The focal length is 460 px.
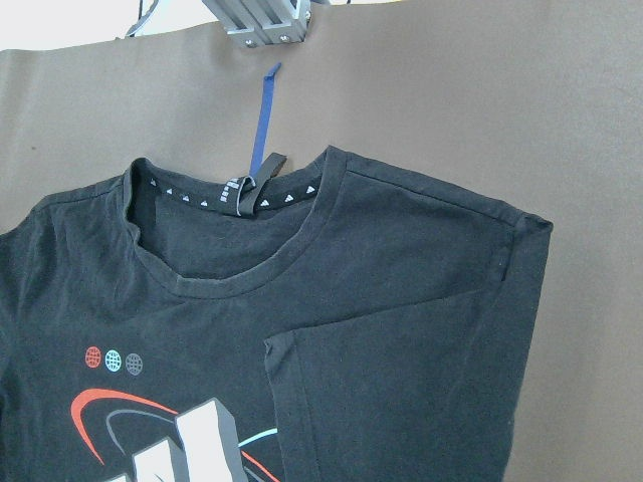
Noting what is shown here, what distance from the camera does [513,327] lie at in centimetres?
26.9

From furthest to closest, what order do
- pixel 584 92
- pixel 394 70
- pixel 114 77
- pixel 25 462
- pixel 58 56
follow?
1. pixel 58 56
2. pixel 114 77
3. pixel 25 462
4. pixel 394 70
5. pixel 584 92

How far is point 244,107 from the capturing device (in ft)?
1.299

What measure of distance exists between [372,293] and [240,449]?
146 mm

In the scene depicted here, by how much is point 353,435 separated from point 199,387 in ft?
0.411

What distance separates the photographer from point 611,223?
10.85 inches

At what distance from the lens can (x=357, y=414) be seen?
0.304m

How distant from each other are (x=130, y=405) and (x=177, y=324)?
77mm

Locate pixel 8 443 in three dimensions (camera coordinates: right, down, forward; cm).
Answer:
(-27.3, 17.7, 40.1)

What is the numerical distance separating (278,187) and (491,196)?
15.6cm

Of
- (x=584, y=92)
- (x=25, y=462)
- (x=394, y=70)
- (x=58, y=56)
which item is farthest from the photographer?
(x=58, y=56)

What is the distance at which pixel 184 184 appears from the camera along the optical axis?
0.397m

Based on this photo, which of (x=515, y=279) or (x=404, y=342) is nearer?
(x=515, y=279)

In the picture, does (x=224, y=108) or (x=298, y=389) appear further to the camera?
(x=224, y=108)

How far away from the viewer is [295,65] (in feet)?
1.259

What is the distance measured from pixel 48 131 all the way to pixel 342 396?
41.3cm

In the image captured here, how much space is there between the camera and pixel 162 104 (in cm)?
43.4

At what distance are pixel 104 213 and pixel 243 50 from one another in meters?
0.194

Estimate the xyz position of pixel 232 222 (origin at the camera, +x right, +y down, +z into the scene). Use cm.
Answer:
(-7.3, -1.4, 37.4)

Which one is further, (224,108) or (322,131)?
(224,108)

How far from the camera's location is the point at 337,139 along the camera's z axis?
357 mm

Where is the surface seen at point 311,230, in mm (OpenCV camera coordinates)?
(-8, -7, 343)

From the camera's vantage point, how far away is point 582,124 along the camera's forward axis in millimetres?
293
